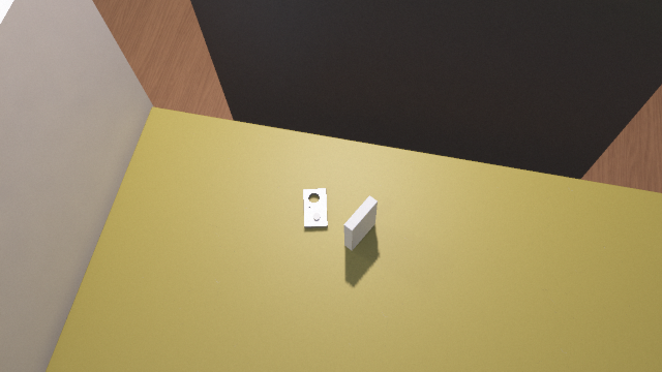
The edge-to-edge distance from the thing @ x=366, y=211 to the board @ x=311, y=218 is 0.05 m.
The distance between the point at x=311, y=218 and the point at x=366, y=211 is 0.15 m.
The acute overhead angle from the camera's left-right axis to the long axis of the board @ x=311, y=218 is 88 deg.
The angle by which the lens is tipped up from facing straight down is 25 deg.
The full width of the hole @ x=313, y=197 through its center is 0.02 m.
